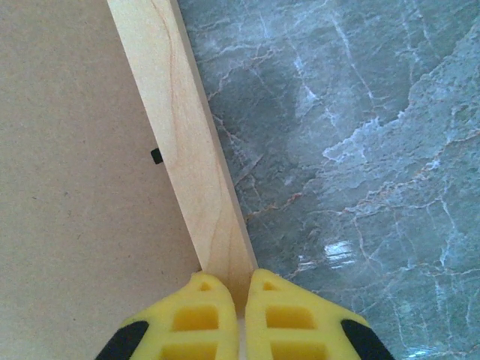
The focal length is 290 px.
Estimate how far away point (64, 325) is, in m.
0.114
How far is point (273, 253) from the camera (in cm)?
10.4
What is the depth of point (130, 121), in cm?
9.3
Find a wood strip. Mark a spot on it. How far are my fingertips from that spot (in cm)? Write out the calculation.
Where the fingertips would meet: at (244, 287), depth ~ 9.3 cm
Wood strip: at (151, 26), depth ~ 7.5 cm
Ahead = object depth - fingertip depth = 7.5 - 9.3 = -1.8 cm
Right of the fingertips ~ -2.4 cm
Down from the fingertips ~ -7.4 cm
Distance = sqrt(ahead**2 + right**2 + down**2) = sqrt((-1.8)**2 + (-2.4)**2 + (-7.4)**2) = 8.0 cm
